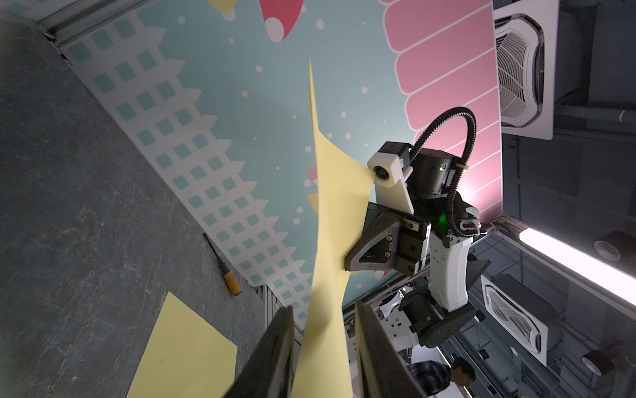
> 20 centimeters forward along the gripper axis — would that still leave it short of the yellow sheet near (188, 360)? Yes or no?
No
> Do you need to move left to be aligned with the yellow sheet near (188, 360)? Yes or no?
Yes
